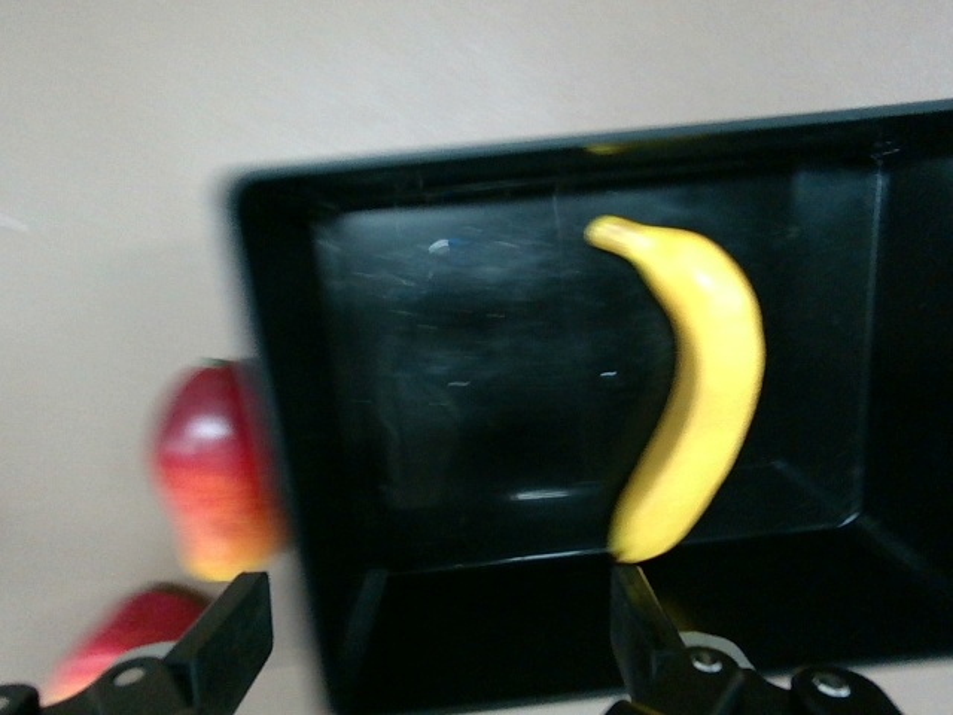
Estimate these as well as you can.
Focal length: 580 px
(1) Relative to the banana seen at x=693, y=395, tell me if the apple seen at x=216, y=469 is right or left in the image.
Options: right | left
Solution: left
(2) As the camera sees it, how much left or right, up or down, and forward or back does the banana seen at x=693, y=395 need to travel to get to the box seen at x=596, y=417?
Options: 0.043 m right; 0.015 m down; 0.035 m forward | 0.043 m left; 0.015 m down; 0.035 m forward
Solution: 0.043 m left; 0.015 m down; 0.035 m forward
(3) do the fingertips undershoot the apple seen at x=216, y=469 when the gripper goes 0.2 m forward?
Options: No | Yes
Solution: No
